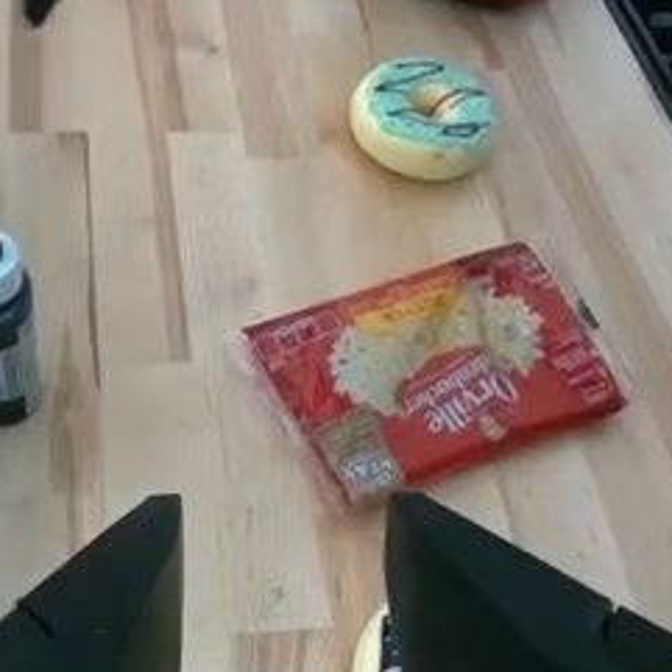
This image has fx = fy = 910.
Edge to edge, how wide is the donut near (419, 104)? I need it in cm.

7.8

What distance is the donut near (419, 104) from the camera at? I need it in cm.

50.2

